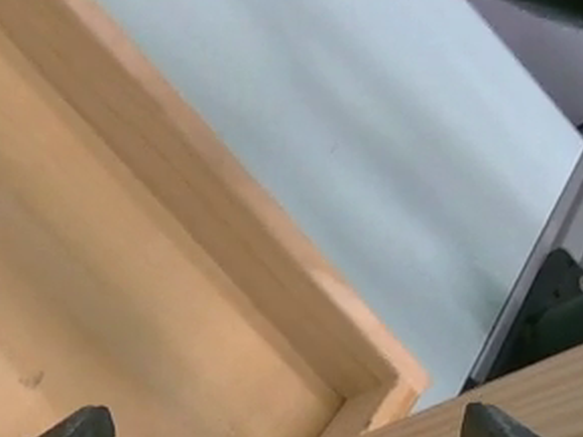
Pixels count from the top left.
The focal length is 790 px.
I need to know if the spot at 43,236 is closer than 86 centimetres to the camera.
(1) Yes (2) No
(1)
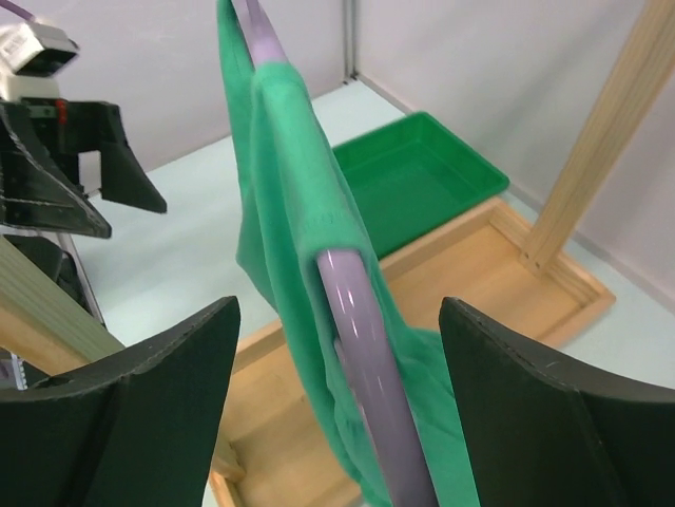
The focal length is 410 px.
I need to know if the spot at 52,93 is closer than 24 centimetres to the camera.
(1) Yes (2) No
(2)
